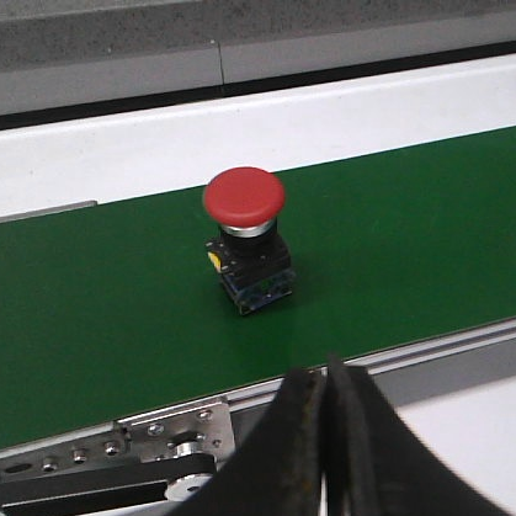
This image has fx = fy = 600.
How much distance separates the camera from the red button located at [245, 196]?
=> Approximately 27.8 cm.
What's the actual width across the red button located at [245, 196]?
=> Roughly 3.7 cm.
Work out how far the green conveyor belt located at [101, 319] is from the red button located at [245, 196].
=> Estimated: 11.5 cm.
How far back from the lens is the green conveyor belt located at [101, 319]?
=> About 32.7 cm.
